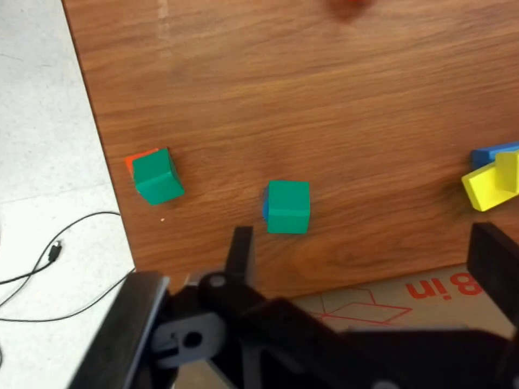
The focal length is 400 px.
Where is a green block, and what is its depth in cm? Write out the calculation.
Location: (155, 177)
Edges: (146, 155), (165, 201)
Span in pixels = √((165 - 146)² + (201 - 155)²) = 50 px
True span ≈ 3.7 cm
Depth = focal length · true span / span in pixels = 400 · 3.7 / 50 = 29.6 cm
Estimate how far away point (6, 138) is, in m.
0.990
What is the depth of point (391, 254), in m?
0.356
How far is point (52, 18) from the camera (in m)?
0.949
